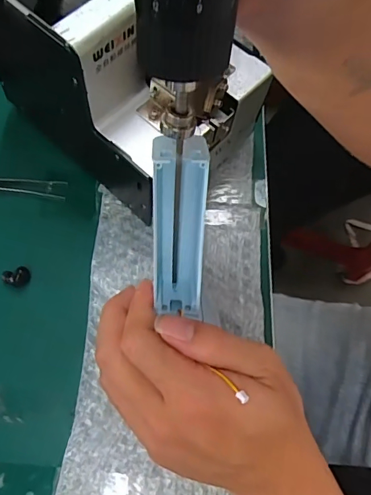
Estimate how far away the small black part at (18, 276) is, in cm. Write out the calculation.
Edges: (1, 277), (31, 277)
Real size ~ 2.2 cm
Apparent size = 31 - 1 = 30 px
Focal length ~ 430 px
Distance from the camera = focal length * real size / apparent size = 430 * 2.2 / 30 = 31.5 cm
